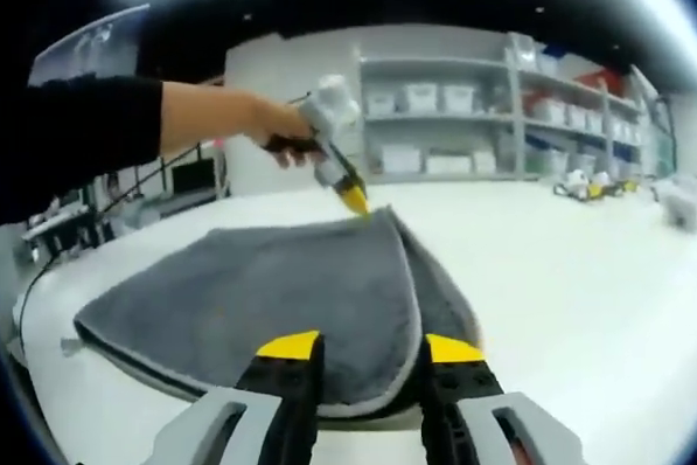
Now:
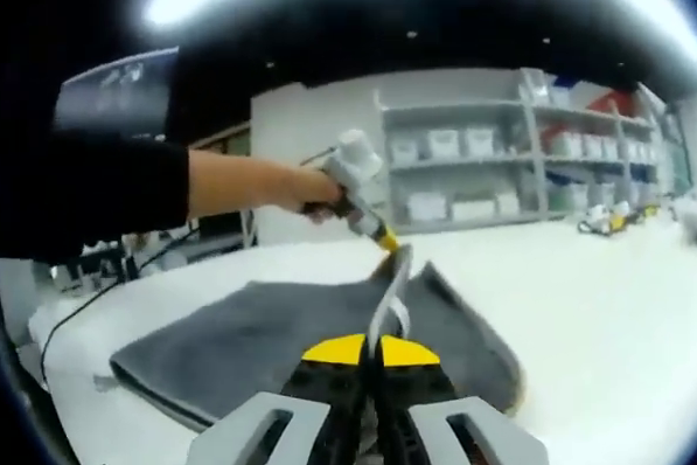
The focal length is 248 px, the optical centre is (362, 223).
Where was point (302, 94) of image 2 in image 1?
[280, 44]
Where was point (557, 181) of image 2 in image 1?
[536, 145]
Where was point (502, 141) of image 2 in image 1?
[482, 101]
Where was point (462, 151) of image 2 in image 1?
[440, 106]
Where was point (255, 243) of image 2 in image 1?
[227, 195]
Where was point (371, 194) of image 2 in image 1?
[344, 142]
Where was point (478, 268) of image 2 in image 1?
[445, 217]
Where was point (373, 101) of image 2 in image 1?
[351, 52]
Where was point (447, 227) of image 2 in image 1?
[420, 179]
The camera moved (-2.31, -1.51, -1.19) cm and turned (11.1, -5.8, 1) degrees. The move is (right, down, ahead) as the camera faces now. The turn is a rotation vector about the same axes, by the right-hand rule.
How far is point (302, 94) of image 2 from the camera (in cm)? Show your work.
In image 1: (280, 44)
Lens distortion: too large to triangulate
Depth ~ 277.9 cm
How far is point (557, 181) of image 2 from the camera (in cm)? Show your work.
In image 1: (536, 145)
Lens distortion: too large to triangulate
Depth ~ 238.9 cm
